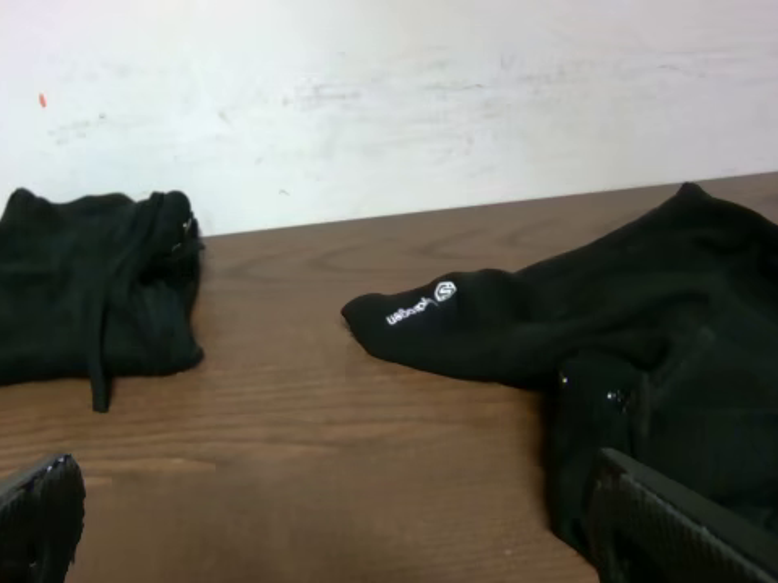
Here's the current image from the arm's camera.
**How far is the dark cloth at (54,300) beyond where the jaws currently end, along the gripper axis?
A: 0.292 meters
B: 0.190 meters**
A

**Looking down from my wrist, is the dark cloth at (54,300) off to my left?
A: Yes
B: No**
A

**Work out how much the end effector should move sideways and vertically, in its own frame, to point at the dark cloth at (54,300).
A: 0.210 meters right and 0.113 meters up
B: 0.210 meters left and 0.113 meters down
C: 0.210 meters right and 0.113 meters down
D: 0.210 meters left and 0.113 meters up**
B

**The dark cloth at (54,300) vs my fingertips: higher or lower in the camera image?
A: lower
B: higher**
B

